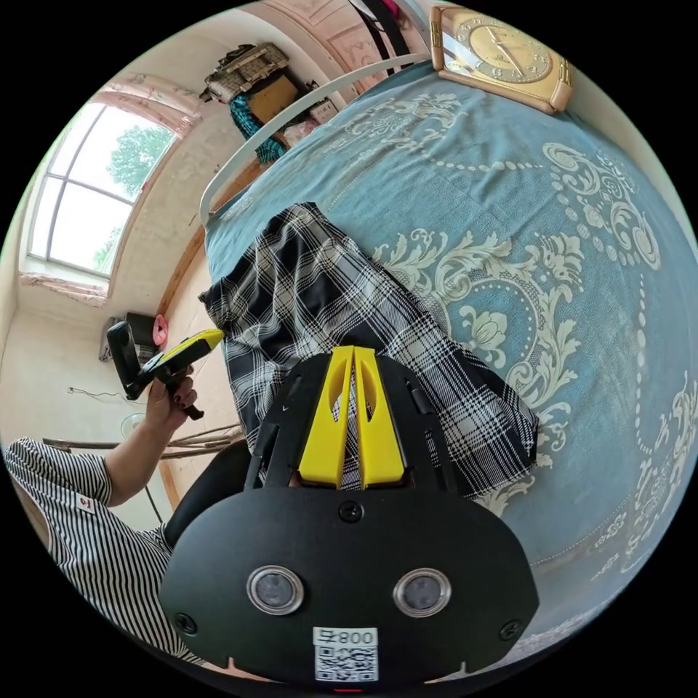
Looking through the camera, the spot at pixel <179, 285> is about 276 centimetres away.
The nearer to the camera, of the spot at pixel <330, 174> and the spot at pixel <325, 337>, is the spot at pixel <325, 337>.
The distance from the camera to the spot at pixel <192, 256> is 254 centimetres.
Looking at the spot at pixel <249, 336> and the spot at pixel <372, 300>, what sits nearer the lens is the spot at pixel <372, 300>.
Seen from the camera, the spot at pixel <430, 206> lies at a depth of 23 centimetres.
